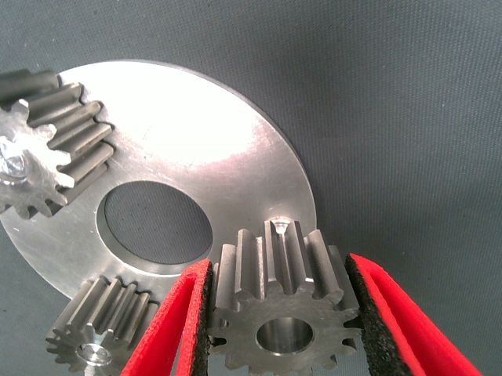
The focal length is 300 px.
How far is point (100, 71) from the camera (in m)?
0.10
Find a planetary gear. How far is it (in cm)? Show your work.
Pixel: (285, 309)
Opposite edges: (212, 298), (356, 298)
Size in pixels = 356 - 212 = 144 px
Real size ≈ 3.8 cm
Depth = focal length · real size / size in pixels = 300 · 3.8 / 144 = 7.9 cm
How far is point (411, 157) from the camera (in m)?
0.12
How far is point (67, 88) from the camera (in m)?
0.09
